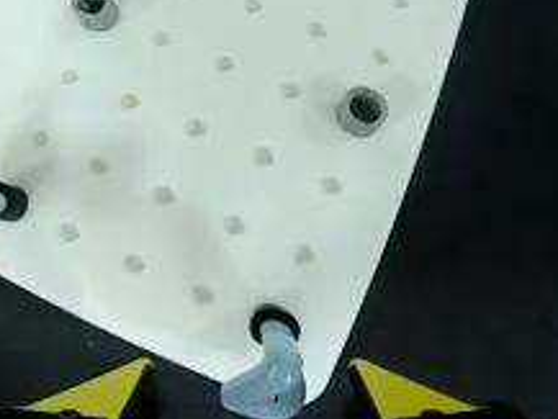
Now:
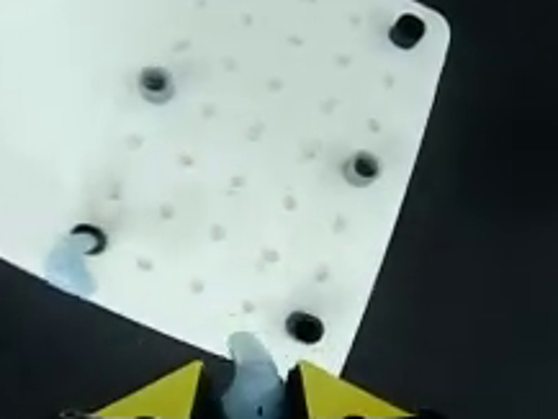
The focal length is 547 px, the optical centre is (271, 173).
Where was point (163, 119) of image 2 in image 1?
[103, 50]
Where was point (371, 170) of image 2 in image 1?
[374, 114]
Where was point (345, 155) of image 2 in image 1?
[340, 94]
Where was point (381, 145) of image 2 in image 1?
[389, 81]
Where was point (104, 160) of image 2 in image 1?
[30, 102]
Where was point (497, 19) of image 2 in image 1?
out of view
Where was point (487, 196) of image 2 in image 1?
[530, 156]
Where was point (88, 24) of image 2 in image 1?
out of view
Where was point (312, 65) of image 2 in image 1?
out of view
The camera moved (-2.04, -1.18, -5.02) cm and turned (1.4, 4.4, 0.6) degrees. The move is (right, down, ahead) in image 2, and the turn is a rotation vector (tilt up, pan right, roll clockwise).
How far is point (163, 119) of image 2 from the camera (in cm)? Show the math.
In image 1: (103, 50)
Lens distortion: too large to triangulate
Depth by eye ≈ 19.8 cm
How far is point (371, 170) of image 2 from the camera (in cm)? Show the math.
In image 1: (374, 114)
Lens distortion: small
With the camera's turn undone = (374, 114) rotated by (-1.4, -4.4, -0.6) degrees = (330, 127)
Parallax in y = 127 - 170 = -43 px
Pixels from centre = 127 - 173 = -46 px
Depth = (focal length * move down - pixels from centre * move ahead) / parallax = (547 * (-1.18) - (-46) * (-5.02)) / (-43) = (-645.46 - 230.92) / (-43) = -876.38 / (-43) = 20.4 cm
